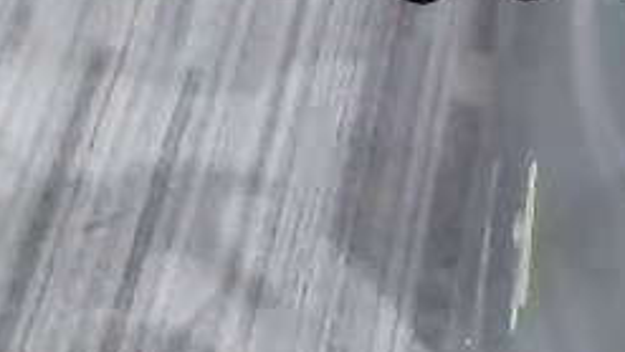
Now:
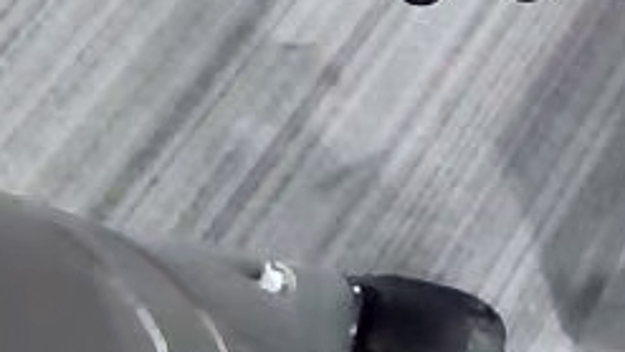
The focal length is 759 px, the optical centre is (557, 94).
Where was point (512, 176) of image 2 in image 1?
[356, 261]
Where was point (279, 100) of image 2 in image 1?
[92, 285]
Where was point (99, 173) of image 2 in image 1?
out of view
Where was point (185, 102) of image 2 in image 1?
out of view
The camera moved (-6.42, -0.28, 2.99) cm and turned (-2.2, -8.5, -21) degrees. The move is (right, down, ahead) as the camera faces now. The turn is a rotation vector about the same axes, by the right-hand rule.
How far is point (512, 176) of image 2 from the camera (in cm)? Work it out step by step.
In image 1: (356, 261)
Lens distortion: small
Corrected for the turn = (356, 261) rotated by (2.2, 8.5, 21) degrees = (432, 167)
Shift in x = 432 − 512 = -80 px
Pixels from centre = 432 − 557 = -125 px
Depth = (focal length × move right − pixels from centre × move ahead) ÷ shift = (759 × (-6.42) − (-125) × 2.99) ÷ (-80) = (-4872.78 − (-373.75)) ÷ (-80) = -4499.03 ÷ (-80) = 56.2 cm
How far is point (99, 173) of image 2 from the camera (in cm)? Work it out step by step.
In image 1: out of view, so can't triangulate
Depth by eye ≈ 51.6 cm
